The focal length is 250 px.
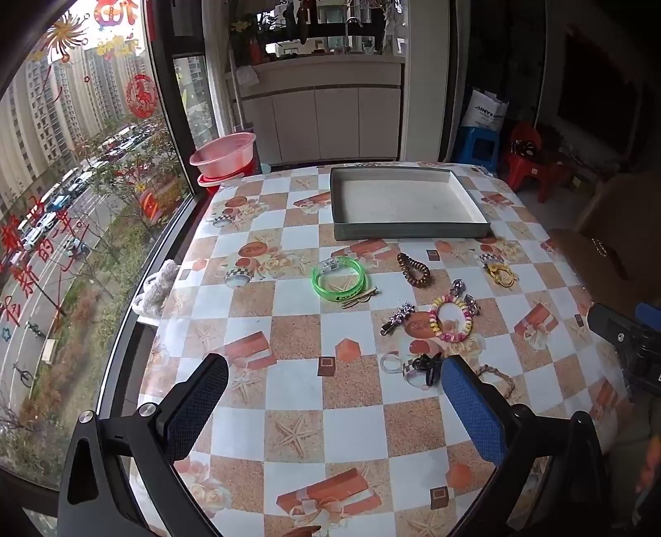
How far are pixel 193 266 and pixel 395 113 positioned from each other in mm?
1703

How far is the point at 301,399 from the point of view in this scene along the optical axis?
26.8cm

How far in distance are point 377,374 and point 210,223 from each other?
0.45 metres

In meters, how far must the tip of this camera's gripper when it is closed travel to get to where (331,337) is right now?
0.19

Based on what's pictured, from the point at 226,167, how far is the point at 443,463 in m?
1.39

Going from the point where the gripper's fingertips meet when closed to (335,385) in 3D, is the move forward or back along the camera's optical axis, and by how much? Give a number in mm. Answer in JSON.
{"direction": "forward", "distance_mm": 146}

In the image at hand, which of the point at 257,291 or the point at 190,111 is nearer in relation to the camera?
the point at 257,291

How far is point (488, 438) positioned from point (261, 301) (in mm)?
337

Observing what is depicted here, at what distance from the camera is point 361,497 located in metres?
0.19

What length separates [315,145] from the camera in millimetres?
1664

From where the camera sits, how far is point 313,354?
11.98 inches

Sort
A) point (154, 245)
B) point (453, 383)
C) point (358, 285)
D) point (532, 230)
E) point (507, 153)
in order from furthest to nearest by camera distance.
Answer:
point (507, 153)
point (154, 245)
point (532, 230)
point (358, 285)
point (453, 383)

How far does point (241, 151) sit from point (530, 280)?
4.276 feet

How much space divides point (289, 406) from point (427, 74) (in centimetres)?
179.3

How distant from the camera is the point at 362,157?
1750 millimetres

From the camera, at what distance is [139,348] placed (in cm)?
78.2

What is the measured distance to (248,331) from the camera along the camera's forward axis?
32.7 centimetres

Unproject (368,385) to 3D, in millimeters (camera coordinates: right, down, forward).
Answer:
(41, 118, 274)

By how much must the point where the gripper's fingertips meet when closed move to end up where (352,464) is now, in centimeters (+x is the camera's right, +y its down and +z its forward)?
(2.0, 15.3, 8.5)

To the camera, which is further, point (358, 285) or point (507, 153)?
point (507, 153)

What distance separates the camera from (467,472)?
0.621 ft

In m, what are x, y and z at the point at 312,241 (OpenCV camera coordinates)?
(-0.035, -0.071, 0.435)

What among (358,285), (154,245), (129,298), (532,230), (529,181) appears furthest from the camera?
(529,181)

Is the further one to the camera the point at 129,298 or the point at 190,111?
the point at 190,111

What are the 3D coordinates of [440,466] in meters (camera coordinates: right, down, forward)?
(0.114, 0.195, 0.201)

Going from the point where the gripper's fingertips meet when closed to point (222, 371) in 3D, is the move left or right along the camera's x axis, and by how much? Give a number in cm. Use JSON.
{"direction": "left", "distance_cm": 4.8}

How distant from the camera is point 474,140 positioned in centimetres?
145.7
